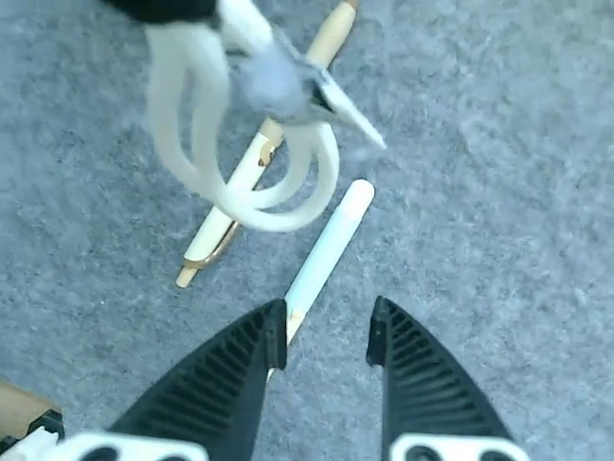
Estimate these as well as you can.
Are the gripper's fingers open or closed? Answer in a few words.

Open, with a gap between them

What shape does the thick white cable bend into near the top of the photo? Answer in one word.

Loop

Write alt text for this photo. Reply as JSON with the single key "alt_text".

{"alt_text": "Wrist-camera view of two pens and a blurry white cable over a mottled grey surface, with dark gripper fingers at the bottom."}

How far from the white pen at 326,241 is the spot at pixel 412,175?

0.047 m

